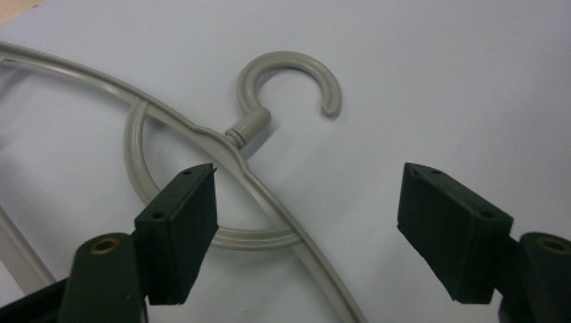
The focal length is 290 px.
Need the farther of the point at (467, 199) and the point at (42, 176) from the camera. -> The point at (42, 176).
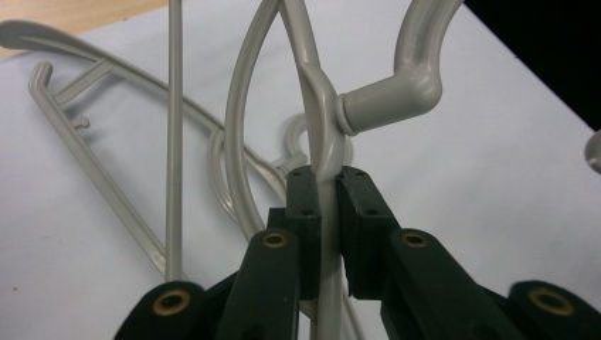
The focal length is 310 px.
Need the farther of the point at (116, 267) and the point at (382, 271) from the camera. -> The point at (116, 267).
